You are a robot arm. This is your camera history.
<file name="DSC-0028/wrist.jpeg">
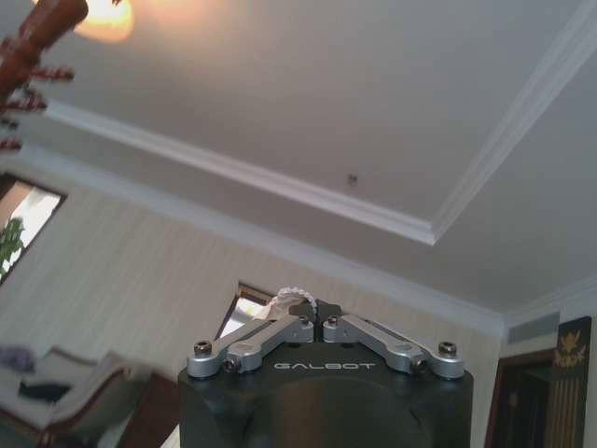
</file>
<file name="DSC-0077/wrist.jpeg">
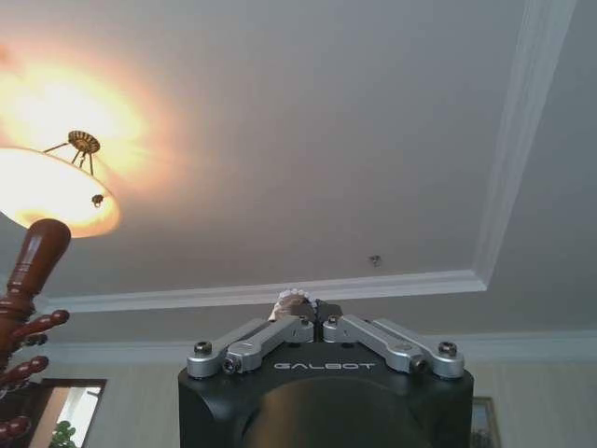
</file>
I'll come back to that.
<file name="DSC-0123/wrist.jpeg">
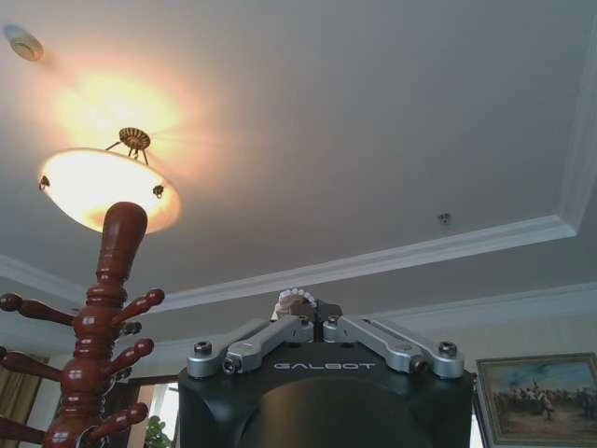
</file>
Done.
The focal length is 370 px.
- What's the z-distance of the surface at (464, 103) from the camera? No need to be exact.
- 1.6 m
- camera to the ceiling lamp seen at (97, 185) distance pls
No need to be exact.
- 1.5 m
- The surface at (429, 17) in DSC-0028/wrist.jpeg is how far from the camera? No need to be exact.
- 1.4 m
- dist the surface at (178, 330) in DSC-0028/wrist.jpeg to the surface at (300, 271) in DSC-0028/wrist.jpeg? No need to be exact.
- 1.3 m
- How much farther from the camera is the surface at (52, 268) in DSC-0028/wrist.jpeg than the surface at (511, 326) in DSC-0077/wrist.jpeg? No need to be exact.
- 0.6 m
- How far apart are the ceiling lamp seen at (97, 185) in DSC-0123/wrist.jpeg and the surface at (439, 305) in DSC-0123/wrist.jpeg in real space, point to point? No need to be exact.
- 2.9 m
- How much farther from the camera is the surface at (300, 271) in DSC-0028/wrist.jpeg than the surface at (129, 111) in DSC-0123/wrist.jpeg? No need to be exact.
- 1.9 m
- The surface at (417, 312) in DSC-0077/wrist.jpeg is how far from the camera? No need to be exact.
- 2.9 m
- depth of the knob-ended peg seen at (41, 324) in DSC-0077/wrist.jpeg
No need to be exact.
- 0.7 m
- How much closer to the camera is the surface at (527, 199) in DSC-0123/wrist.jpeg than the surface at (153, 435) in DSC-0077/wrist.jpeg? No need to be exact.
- 1.4 m
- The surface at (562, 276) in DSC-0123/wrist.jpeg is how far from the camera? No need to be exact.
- 2.8 m
